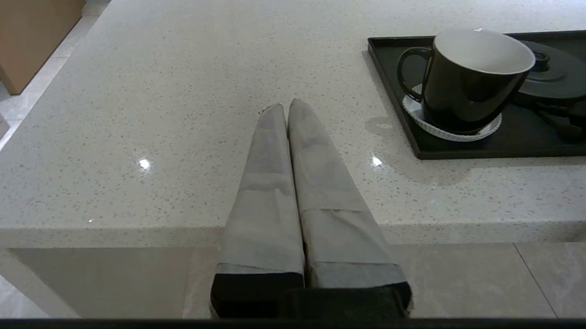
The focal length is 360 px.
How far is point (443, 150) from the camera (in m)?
0.393
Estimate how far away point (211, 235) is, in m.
0.343
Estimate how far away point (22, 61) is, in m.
2.081
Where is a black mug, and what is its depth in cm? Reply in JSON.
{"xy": [479, 60], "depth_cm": 36.5}
